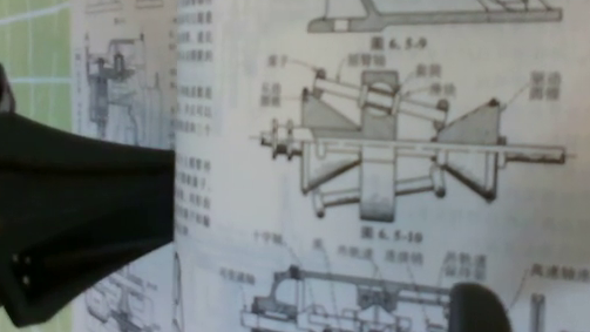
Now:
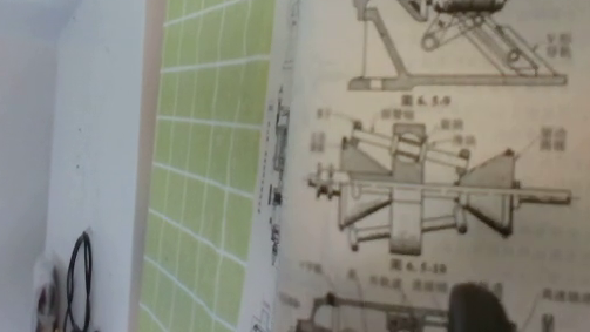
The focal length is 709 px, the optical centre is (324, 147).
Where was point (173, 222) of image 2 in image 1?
hidden
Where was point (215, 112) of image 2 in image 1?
[26, 66]
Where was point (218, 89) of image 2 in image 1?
[26, 41]
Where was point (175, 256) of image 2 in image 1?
hidden
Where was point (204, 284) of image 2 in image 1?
hidden
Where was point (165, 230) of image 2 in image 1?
out of view
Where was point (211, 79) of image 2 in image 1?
[18, 30]
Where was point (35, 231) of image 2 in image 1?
out of view
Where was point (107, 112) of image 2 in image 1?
out of view
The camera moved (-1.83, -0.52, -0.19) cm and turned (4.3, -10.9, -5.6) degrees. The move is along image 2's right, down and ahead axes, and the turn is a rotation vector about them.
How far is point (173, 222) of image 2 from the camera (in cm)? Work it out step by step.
In image 1: hidden, so can't triangulate
Estimated depth: about 51.1 cm
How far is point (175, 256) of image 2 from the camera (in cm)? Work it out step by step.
In image 1: hidden, so can't triangulate
Estimated depth: about 50.0 cm
